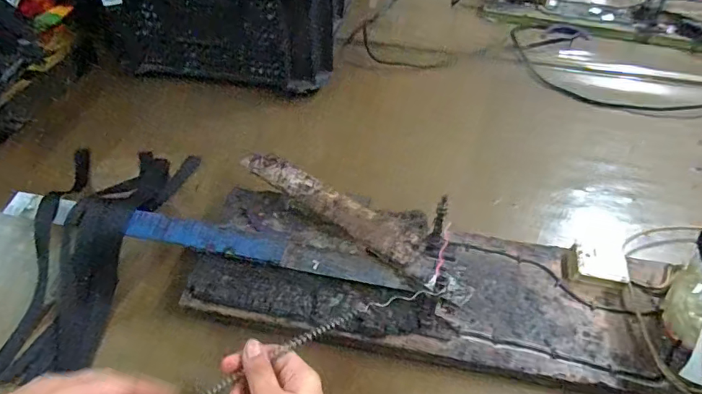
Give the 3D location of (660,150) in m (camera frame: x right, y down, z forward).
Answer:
(0.426, -0.064, 0.661)

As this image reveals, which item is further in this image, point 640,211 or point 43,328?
point 640,211

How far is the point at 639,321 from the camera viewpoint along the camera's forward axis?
43.5 centimetres

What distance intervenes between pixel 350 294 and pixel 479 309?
0.406 feet

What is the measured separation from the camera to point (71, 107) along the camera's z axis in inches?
26.33

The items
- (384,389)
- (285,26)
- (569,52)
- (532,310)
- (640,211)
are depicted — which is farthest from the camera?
(569,52)

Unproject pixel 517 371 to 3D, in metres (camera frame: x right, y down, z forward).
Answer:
(0.146, 0.153, 0.412)

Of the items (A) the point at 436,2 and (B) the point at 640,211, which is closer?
(B) the point at 640,211

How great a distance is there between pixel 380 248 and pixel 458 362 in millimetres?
123

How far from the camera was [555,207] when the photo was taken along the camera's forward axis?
0.614 m

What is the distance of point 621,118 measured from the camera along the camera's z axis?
2.318ft

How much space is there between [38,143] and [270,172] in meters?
0.381

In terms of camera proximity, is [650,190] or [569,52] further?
[569,52]

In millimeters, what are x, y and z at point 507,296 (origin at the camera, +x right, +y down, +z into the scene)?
(153, 98, 462)

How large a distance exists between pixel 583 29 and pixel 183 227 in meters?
0.773

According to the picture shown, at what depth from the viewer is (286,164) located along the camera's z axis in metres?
0.508

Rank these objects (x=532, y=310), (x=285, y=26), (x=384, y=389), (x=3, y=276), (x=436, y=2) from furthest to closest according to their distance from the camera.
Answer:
(x=436, y=2)
(x=285, y=26)
(x=3, y=276)
(x=532, y=310)
(x=384, y=389)

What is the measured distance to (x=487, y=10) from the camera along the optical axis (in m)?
0.922

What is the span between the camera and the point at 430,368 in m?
0.417

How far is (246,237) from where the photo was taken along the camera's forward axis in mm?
455

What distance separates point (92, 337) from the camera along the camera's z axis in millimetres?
442

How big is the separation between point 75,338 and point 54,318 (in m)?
0.030

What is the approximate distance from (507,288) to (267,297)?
0.235 meters
